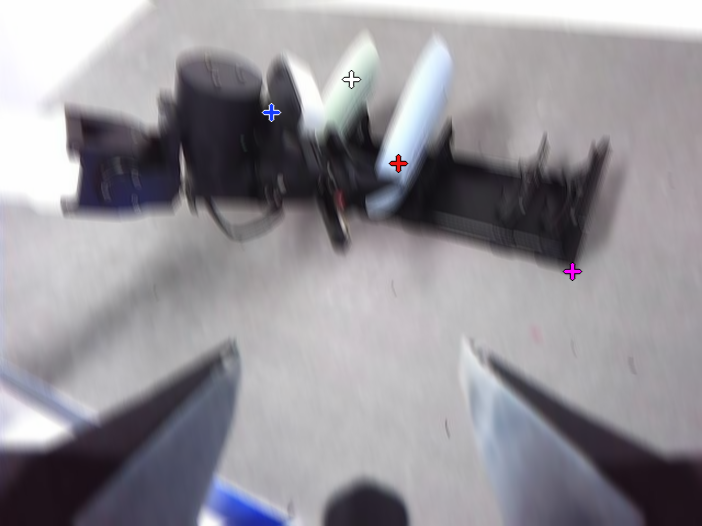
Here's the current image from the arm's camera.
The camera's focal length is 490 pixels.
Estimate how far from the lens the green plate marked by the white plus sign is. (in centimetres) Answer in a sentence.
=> Along the camera's viewing axis, the green plate marked by the white plus sign is 53.0 cm out.
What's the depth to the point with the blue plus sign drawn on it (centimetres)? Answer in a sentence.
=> The depth of the point with the blue plus sign drawn on it is 39.6 cm.
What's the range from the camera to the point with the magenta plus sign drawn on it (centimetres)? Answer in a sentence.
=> Measured from the camera, the point with the magenta plus sign drawn on it is 53.6 cm away.
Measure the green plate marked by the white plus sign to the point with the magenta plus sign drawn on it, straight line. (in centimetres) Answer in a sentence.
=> The green plate marked by the white plus sign and the point with the magenta plus sign drawn on it sit about 31.4 cm from each other.
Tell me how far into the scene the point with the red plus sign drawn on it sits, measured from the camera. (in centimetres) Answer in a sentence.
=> The camera sees the point with the red plus sign drawn on it at a depth of 47.7 cm.
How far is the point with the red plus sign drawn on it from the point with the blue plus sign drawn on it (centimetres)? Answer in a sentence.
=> A string stretched from the point with the red plus sign drawn on it to the point with the blue plus sign drawn on it would measure 13.7 cm.
